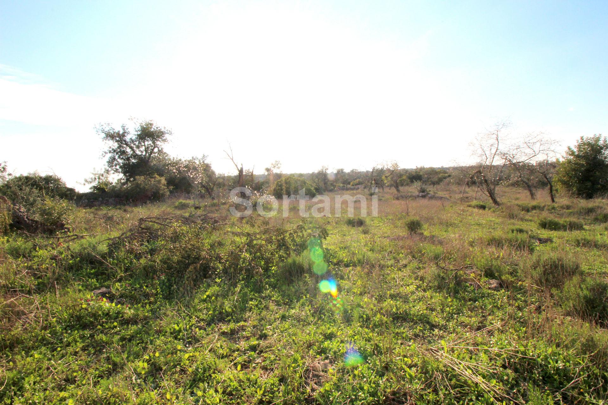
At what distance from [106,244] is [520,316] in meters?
6.69

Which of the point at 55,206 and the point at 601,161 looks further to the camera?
the point at 601,161

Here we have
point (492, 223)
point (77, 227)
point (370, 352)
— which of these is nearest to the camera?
point (370, 352)

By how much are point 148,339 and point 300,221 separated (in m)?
5.58

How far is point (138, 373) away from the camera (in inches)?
97.0

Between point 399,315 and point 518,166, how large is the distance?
56.8ft

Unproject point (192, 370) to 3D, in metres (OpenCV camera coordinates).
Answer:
(-1.02, 1.54, 2.43)

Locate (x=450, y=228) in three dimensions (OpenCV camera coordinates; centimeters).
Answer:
(451, 81, 820)

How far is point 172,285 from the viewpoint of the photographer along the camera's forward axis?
13.7 ft

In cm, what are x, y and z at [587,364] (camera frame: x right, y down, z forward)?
(234, 134, 220)

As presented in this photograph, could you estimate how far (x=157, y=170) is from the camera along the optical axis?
2250 centimetres

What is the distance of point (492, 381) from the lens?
213cm

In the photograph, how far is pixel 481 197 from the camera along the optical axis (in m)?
18.3

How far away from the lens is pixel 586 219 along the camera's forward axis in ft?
30.6

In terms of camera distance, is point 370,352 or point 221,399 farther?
point 370,352

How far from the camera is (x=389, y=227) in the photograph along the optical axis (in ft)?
28.6

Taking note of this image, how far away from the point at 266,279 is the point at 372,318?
1.96 metres

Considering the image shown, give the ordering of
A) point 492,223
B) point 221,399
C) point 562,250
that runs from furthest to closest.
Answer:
1. point 492,223
2. point 562,250
3. point 221,399

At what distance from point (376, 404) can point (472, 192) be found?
2545 centimetres

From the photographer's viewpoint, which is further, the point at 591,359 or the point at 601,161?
the point at 601,161

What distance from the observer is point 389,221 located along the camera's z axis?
9695mm

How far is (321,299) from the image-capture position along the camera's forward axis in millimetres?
3836

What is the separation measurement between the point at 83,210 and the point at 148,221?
4.85m
